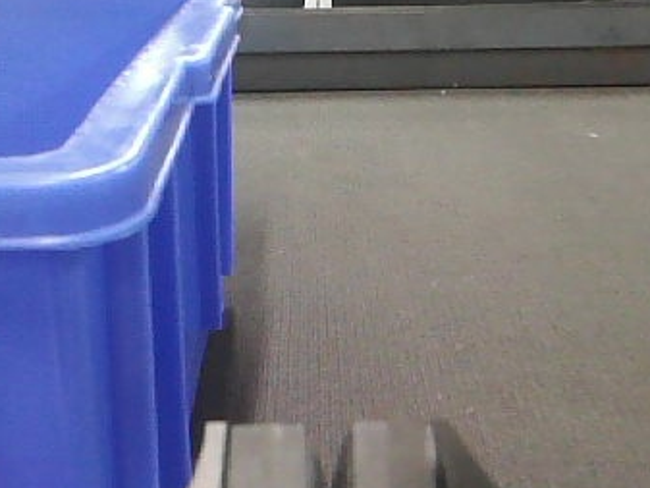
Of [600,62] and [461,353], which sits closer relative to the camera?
[461,353]

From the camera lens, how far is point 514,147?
78.9cm

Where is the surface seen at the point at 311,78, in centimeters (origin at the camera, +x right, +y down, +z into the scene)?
(-1.4, -17.3, 99.1)

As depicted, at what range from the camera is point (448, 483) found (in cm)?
9.9

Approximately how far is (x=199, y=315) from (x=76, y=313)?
0.708 ft

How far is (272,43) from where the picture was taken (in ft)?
3.193

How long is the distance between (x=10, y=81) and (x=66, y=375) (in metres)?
0.332

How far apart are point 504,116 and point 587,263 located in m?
0.334

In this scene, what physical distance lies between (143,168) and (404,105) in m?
0.727

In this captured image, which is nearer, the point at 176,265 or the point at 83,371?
the point at 83,371

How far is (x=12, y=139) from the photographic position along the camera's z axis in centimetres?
51.2

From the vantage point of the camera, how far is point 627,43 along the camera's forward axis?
0.990 m

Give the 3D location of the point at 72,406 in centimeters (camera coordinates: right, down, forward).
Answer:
(-5.6, 3.6, 21.3)

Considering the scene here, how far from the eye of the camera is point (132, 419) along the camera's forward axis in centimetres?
23.2

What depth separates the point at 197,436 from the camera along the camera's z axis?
385mm

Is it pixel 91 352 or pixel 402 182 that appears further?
pixel 402 182

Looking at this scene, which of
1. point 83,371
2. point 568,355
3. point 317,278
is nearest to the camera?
point 83,371

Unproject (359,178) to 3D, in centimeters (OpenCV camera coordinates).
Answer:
(2.6, -5.0, 72.4)

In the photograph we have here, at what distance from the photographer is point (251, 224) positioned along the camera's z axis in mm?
633

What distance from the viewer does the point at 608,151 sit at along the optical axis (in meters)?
0.772

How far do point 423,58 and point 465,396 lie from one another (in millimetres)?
633

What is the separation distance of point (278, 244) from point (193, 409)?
205mm

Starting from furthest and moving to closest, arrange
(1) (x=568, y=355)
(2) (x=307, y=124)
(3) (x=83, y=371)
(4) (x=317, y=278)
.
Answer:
(2) (x=307, y=124) > (4) (x=317, y=278) > (1) (x=568, y=355) > (3) (x=83, y=371)
